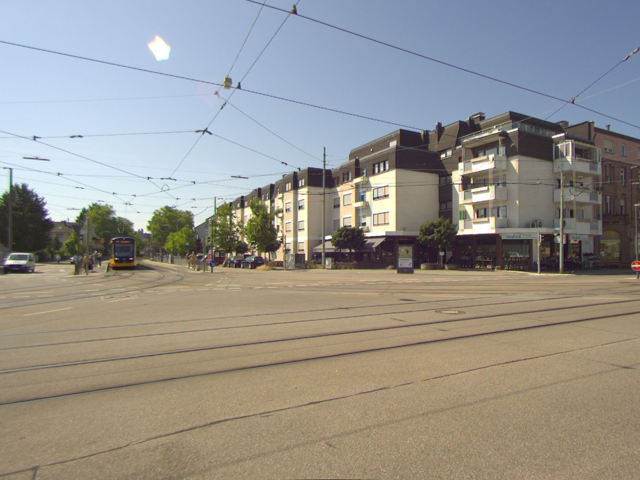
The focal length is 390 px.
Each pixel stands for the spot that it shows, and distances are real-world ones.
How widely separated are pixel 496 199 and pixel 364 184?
14859 millimetres

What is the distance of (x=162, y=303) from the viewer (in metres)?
11.4

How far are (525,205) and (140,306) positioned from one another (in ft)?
113

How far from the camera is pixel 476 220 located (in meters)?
36.6

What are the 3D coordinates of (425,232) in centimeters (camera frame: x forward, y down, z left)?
(3707, -70, -1007)

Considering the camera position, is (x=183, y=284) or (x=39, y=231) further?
(x=39, y=231)

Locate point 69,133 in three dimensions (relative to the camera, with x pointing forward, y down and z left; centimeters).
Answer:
(1323, -335, 819)

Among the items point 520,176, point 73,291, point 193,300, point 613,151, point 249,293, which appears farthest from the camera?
point 613,151

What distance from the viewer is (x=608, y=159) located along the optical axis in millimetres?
42465

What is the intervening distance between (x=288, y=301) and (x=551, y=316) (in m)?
6.97

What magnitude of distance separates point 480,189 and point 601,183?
16.5 m

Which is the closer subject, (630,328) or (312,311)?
(630,328)

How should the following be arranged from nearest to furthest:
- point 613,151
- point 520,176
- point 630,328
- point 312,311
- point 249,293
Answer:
point 630,328, point 312,311, point 249,293, point 520,176, point 613,151

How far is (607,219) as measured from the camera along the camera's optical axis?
40.8 meters

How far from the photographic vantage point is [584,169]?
123 feet

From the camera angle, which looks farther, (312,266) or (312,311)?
(312,266)

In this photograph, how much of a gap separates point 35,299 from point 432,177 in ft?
126

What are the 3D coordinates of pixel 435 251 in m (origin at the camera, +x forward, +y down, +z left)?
(43.52, 1.19, -12.89)

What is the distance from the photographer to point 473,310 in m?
9.82

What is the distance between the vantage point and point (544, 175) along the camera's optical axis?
1455 inches

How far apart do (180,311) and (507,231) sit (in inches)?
1258

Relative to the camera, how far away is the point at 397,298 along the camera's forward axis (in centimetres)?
1259

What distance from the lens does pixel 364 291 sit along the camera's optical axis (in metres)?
14.5
